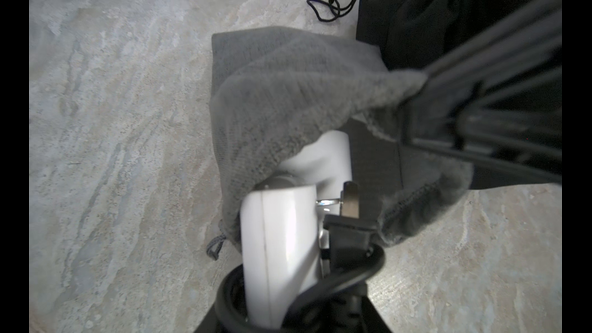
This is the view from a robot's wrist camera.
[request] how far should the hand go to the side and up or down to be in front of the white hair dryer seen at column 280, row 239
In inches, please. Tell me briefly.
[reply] The move is 0.2 inches to the left and 1.5 inches up.
